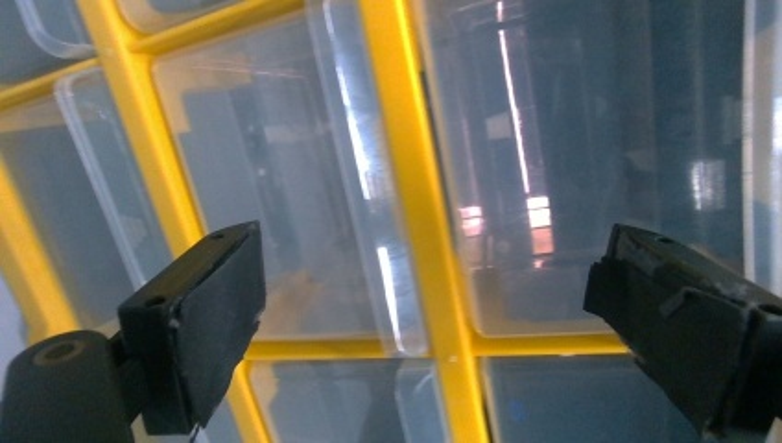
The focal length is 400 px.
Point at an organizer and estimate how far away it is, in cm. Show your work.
Location: (587, 87)
Edges: (444, 168), (739, 165)
Span in pixels = √((739 - 444)² + (168 - 165)²) = 295 px
True span ≈ 7.9 cm
Distance from the camera = focal length · true span / span in pixels = 400 · 7.9 / 295 = 10.7 cm
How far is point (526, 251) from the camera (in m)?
0.126
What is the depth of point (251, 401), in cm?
16.8
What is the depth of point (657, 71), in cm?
10.6
